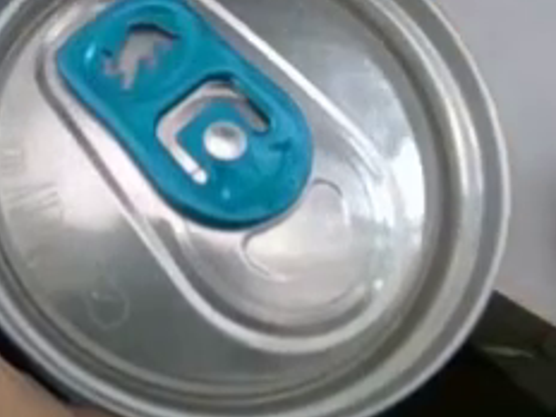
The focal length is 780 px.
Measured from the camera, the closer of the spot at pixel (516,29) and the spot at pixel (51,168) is the spot at pixel (51,168).
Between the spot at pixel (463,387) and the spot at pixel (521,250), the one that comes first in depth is the spot at pixel (463,387).
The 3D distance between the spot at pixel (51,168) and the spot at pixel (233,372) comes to 24 millimetres.
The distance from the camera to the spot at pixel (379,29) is 81 millimetres.
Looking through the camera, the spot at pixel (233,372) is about 69 millimetres away.
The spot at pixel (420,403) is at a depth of 93 millimetres.
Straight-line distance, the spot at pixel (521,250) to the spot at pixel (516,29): 119 millimetres.
